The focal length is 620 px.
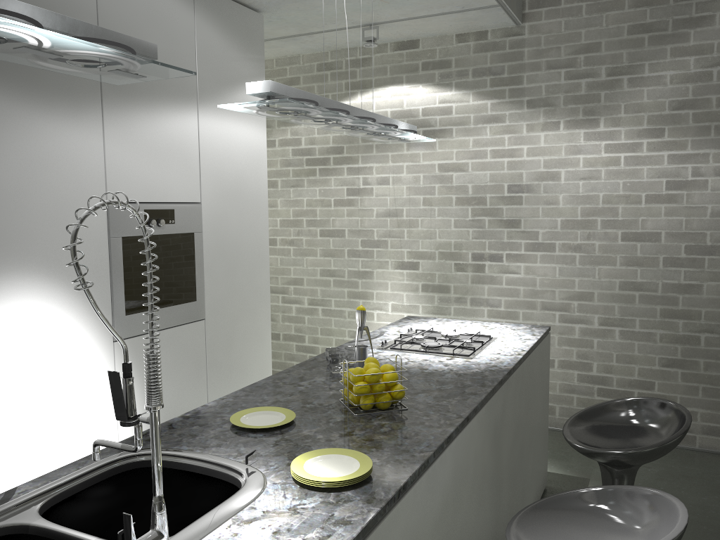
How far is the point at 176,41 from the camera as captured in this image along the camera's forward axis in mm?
3468

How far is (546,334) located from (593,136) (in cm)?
166

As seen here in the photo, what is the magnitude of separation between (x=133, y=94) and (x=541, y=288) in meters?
3.09

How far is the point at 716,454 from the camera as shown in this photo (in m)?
4.22

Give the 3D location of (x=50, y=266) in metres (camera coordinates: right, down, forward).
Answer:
(-1.39, -0.02, 2.81)

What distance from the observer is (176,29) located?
3.47 m

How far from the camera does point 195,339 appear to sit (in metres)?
3.71

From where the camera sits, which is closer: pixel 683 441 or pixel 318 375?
pixel 318 375

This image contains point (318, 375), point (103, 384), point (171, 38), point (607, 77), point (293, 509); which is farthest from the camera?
point (607, 77)

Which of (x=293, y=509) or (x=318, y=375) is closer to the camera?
(x=293, y=509)

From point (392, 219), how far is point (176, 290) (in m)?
2.13

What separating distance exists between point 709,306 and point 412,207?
7.33 ft

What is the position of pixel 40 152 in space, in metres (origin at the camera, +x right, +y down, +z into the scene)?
(-1.40, -0.52, 2.74)

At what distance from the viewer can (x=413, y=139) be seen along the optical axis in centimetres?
328

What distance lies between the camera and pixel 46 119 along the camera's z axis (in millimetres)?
2763

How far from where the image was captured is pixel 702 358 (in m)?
4.23

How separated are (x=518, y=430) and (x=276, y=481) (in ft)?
5.33

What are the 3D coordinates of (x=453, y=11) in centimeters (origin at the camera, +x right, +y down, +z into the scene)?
(64, -175, 422)

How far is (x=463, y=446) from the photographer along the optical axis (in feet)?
6.82

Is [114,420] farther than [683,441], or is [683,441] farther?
[683,441]

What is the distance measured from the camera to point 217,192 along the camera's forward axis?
12.6 feet

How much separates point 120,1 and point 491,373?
8.33ft

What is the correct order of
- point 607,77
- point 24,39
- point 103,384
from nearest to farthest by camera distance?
point 24,39 → point 103,384 → point 607,77
